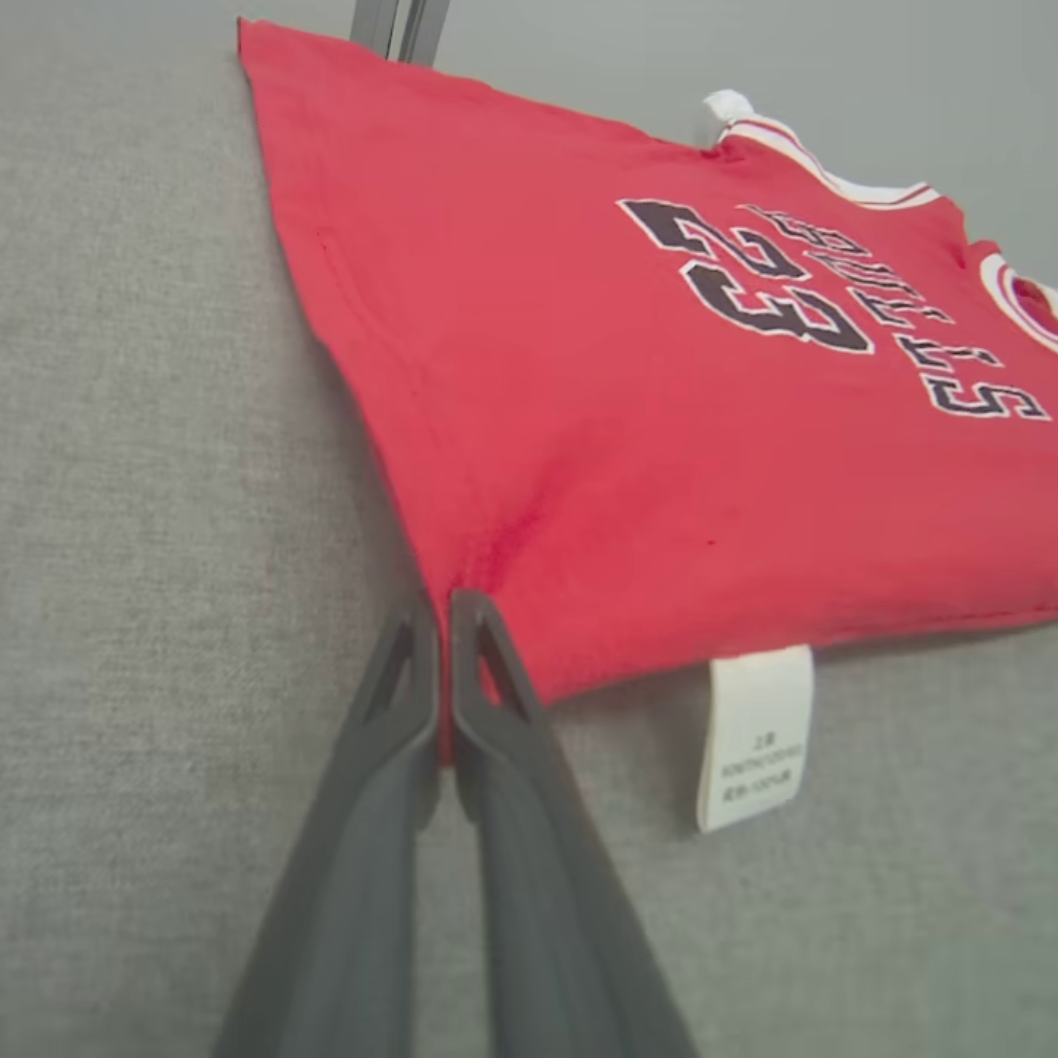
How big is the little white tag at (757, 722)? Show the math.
Actual span ≈ 2.9 cm
Endpoints: (749, 817), (764, 653)
Span in the image = √((764 - 749)² + (817 - 653)²) = 165 px
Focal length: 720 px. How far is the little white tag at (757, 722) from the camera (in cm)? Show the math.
Depth = focal length × actual span / span in the image = 720 × 2.9 / 165 = 12.7 cm
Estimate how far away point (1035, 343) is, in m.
0.323
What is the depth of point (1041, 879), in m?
0.159
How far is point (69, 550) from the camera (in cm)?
12.5
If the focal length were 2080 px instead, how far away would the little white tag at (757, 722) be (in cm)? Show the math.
Depth = focal length × actual span / span in the image = 2080 × 2.9 / 165 = 36.6 cm
